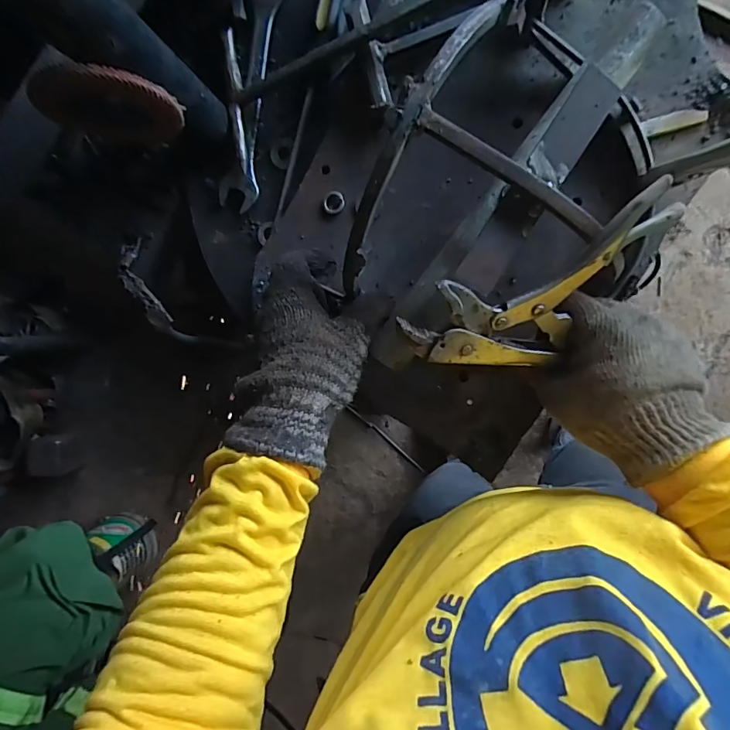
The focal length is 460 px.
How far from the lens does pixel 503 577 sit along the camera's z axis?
0.819 ft

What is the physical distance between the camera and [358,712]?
214 millimetres

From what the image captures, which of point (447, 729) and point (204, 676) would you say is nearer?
point (447, 729)

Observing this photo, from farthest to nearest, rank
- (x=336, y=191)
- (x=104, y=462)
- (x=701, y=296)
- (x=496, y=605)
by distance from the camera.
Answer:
(x=104, y=462) → (x=701, y=296) → (x=336, y=191) → (x=496, y=605)

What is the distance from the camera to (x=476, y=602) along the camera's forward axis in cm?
24.2

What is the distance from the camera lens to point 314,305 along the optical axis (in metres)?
0.33

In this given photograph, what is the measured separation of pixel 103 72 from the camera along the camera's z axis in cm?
29.1

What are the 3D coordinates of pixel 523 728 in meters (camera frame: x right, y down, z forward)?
(0.065, 0.150, 0.192)

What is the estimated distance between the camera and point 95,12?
0.27m

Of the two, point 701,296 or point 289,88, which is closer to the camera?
point 289,88

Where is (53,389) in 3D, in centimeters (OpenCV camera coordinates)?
(-87.4, 6.8, 130.3)

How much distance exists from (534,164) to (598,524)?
0.713 ft

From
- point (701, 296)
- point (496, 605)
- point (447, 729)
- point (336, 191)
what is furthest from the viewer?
point (701, 296)

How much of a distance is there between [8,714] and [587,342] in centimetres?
125.0

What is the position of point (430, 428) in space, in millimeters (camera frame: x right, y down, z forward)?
(57, 56, 405)

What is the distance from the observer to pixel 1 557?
1.00 meters

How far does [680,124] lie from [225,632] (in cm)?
46.4

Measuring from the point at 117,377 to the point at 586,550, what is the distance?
1.40m

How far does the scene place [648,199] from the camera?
0.26 metres

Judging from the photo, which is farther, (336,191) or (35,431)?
(35,431)

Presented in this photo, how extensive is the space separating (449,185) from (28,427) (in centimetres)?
133.5

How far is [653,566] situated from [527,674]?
0.10m

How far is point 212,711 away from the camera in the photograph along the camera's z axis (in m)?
0.25
